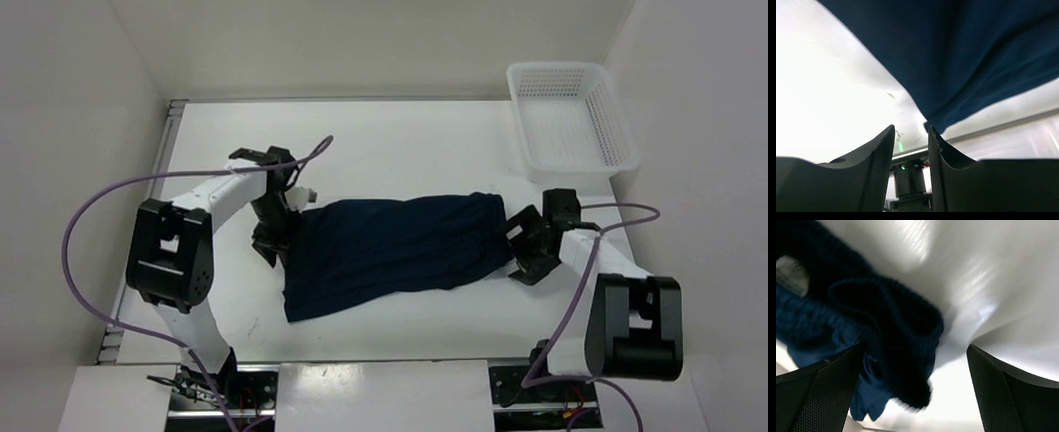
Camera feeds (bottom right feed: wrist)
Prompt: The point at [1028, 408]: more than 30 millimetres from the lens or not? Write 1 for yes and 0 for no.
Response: 1

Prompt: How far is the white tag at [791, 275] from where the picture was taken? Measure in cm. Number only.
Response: 13.0

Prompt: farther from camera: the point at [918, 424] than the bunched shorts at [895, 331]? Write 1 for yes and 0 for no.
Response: 1

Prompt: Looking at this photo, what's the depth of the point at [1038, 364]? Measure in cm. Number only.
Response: 13.0

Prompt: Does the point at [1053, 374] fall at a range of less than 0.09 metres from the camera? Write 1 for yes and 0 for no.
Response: 0

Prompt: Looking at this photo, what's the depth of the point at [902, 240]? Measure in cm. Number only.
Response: 11.6

